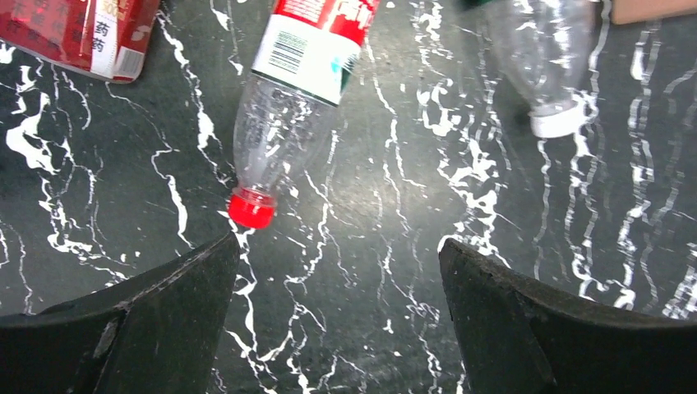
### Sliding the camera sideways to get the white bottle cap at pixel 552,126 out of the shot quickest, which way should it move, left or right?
left

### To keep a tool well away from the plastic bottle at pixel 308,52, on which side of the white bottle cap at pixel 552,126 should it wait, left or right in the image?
right

